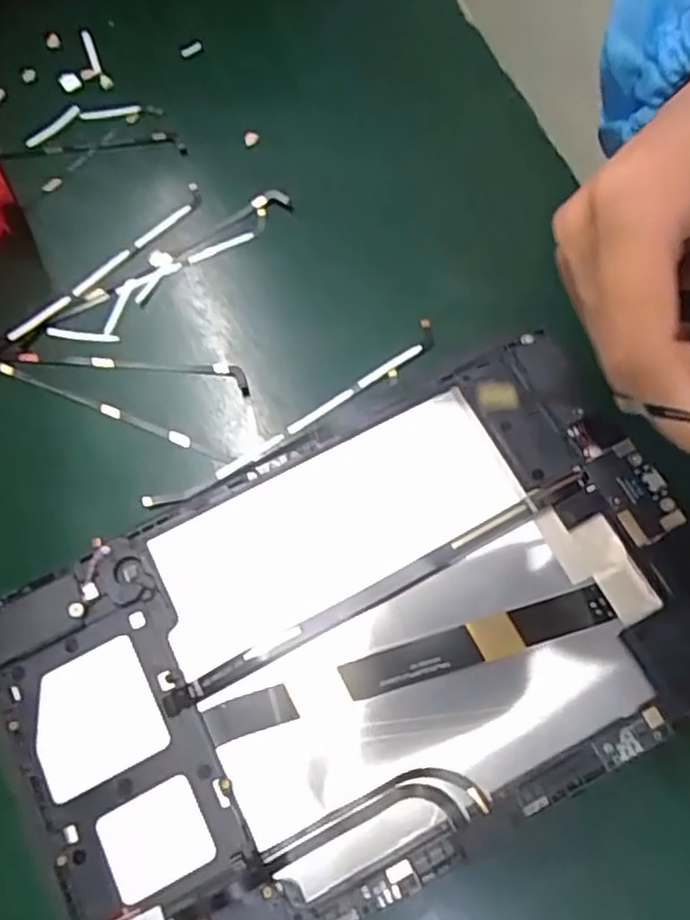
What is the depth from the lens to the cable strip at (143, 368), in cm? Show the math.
Opposite edges: (18, 356), (249, 389)
Real size parallel to the image plane ≈ 10.3 cm
Apparent size = √((249 - 18)² + (389 - 356)²) = 233 px
Focal length ≈ 700 px
Distance = focal length × real size / apparent size = 700 × 10.3 / 233 = 30.9 cm
